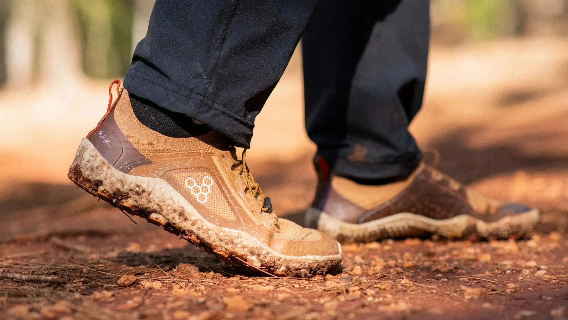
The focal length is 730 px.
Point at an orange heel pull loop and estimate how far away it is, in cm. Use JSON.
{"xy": [109, 104], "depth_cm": 71.8}
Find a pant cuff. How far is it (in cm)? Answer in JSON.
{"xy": [189, 106], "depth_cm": 68.2}
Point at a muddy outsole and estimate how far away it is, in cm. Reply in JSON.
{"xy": [186, 218], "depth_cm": 70.6}
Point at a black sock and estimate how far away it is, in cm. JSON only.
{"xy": [165, 120], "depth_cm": 71.3}
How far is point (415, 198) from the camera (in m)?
0.977
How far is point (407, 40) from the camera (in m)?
0.957
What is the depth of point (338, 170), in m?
0.979
